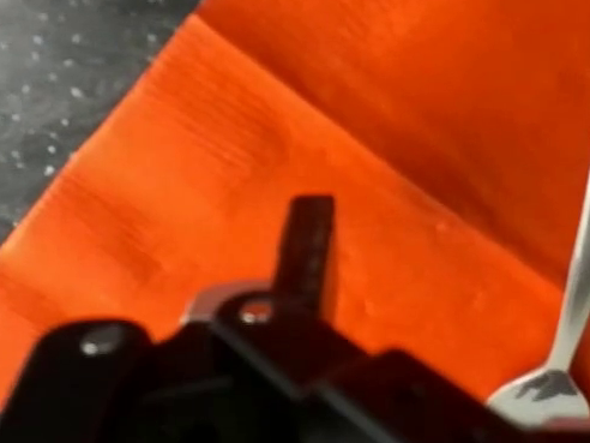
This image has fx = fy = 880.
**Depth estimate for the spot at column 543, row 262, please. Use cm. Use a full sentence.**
From the viewpoint of this photo, the spot at column 543, row 262 is 17.4 cm away.

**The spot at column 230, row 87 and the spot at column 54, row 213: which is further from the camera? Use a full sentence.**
Comparing how far the spot at column 230, row 87 and the spot at column 54, row 213 are from the camera, the farther is the spot at column 54, row 213.

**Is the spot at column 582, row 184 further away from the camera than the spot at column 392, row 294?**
no

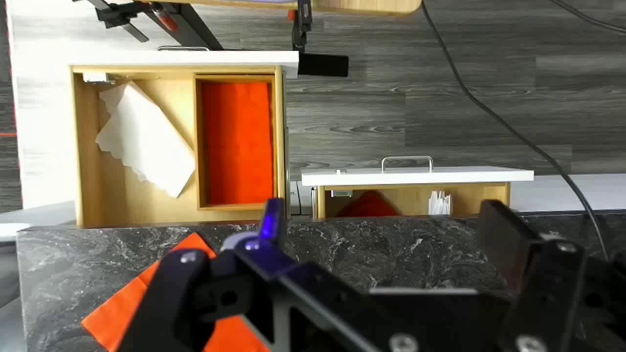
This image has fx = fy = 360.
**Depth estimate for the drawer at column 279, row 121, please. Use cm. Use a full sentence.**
From the viewpoint of this photo, the drawer at column 279, row 121 is 67.1 cm away.

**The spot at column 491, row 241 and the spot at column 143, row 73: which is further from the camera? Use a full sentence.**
Comparing how far the spot at column 491, row 241 and the spot at column 143, row 73 are from the camera, the farther is the spot at column 143, row 73.

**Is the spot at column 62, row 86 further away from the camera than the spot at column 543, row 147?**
no

